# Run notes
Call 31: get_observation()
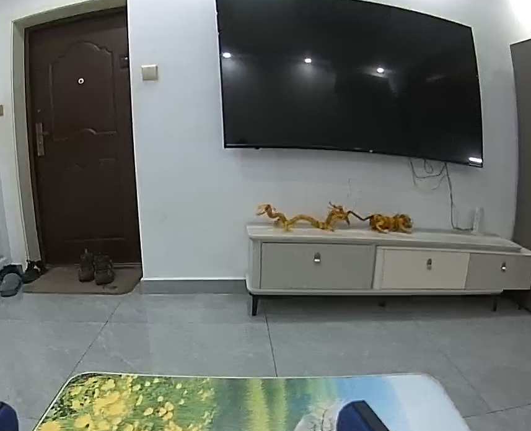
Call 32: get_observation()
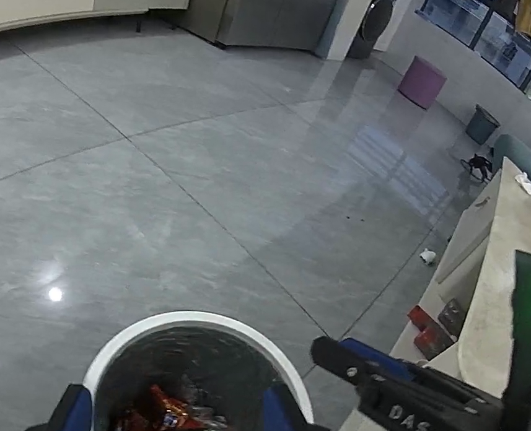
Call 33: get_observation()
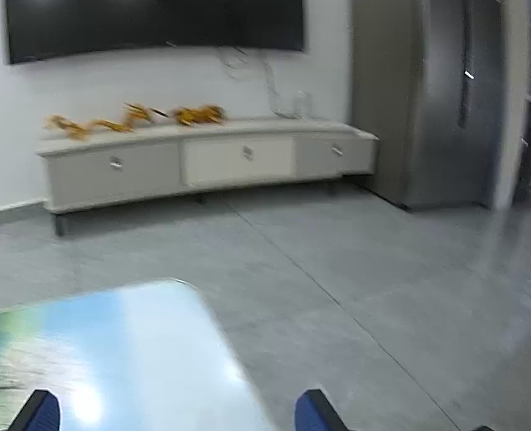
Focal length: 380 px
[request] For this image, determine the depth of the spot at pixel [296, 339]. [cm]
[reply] 106 centimetres
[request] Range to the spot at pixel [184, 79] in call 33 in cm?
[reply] 189 centimetres
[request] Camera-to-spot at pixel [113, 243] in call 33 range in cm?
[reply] 152 centimetres
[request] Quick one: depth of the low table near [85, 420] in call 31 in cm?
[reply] 40 centimetres
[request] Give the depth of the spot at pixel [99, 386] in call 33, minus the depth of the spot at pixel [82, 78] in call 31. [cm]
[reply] -220 centimetres
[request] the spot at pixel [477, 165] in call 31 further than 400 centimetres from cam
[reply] No
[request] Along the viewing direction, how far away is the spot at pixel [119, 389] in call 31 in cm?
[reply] 48 centimetres
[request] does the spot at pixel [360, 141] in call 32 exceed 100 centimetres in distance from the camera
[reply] Yes
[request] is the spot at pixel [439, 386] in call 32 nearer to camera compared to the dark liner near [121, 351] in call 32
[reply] Yes
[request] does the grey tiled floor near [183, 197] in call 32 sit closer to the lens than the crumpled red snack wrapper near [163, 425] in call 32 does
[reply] No
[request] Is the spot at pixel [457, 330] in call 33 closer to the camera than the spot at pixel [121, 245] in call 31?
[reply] Yes
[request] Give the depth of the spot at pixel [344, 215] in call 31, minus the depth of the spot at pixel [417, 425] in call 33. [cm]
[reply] 123 centimetres
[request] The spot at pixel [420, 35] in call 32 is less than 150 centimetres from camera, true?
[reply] No
